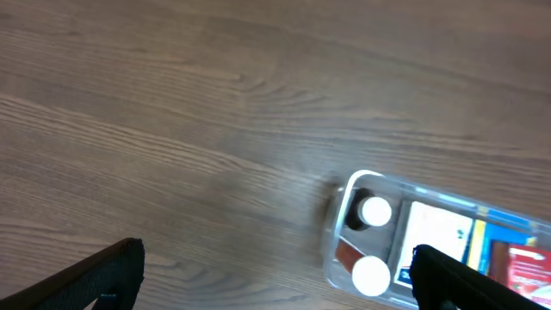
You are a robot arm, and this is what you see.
Question: Can I get the width of the round white cap at (370, 270) in centimetres? Just the number.
Answer: 3.6

Question: Let me know the depth of the round white cap at (370, 270). In centimetres, please. Just the number.
Answer: 25.4

